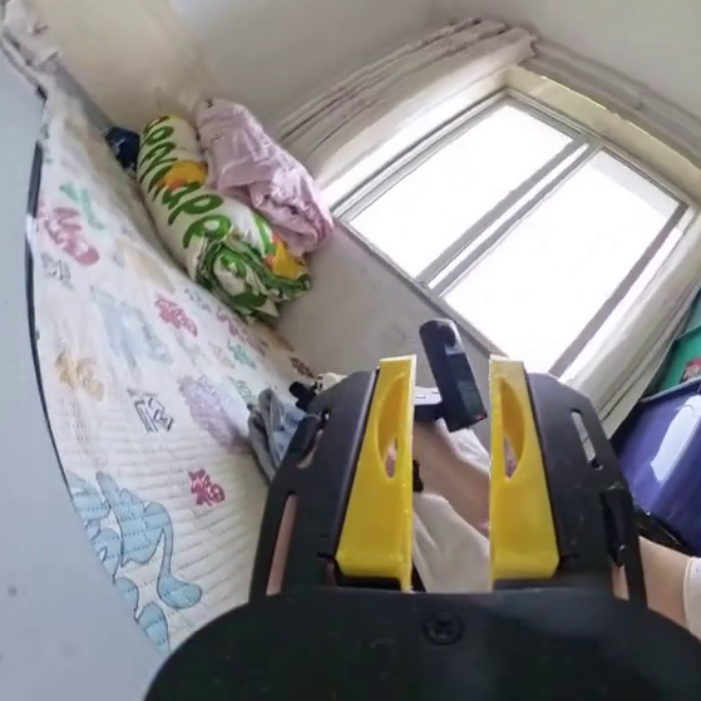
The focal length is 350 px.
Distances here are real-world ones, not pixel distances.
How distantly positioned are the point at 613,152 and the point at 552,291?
178.6cm

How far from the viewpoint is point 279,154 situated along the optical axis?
2.036 m

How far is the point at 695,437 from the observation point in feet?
2.518

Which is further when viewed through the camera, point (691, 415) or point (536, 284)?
point (536, 284)

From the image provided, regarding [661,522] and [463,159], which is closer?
[661,522]

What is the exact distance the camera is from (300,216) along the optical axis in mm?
2177

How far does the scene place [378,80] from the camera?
2.814 meters

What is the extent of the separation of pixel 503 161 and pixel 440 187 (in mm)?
676

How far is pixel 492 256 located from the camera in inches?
101.97

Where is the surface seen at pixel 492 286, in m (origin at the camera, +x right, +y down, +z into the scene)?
(1.063, -0.497, 2.525)

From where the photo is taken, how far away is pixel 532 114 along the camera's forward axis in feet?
9.484

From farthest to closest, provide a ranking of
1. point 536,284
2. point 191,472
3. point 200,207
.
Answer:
point 536,284, point 200,207, point 191,472

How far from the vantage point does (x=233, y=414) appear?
0.987 meters

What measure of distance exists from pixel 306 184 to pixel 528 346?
6.154 ft

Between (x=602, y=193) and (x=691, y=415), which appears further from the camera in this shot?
(x=602, y=193)

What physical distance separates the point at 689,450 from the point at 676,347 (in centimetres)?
100.2

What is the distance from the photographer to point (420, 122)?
2766 mm

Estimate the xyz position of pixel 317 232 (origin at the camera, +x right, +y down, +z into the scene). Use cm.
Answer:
(-24.4, -78.1, 235.0)

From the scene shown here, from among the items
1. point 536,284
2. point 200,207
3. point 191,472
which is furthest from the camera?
point 536,284

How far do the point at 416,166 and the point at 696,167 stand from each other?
2.683 m

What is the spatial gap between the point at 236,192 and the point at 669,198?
11.747 feet

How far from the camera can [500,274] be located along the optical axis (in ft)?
8.294

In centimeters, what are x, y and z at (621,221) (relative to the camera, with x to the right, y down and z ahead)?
(224.8, -115.8, 230.1)
